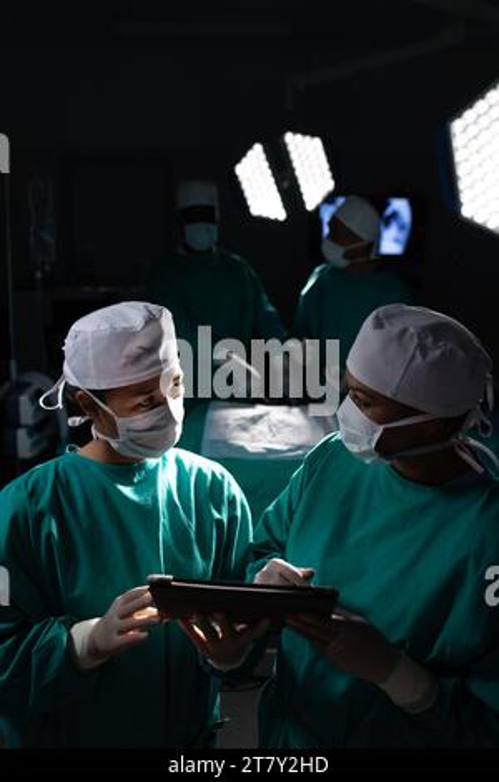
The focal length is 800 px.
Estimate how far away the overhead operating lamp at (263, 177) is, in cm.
314.3
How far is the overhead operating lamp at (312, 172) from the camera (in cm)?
288.1
